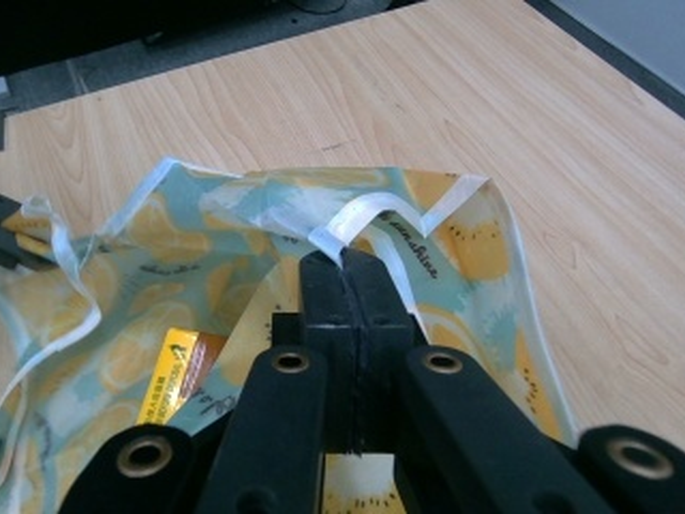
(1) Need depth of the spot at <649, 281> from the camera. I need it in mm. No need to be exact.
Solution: ~323mm
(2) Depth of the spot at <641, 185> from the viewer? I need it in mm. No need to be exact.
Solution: ~371mm
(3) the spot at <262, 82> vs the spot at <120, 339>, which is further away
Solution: the spot at <262, 82>
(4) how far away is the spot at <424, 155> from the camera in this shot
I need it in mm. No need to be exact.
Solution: ~371mm
